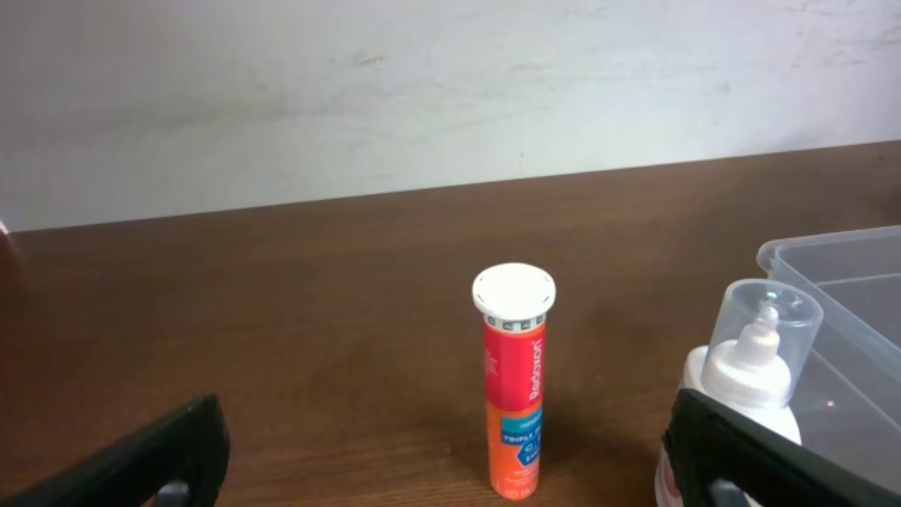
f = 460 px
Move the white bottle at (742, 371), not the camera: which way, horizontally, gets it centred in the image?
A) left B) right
A
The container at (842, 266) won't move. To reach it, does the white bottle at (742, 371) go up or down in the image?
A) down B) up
B
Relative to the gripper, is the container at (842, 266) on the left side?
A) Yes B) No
B
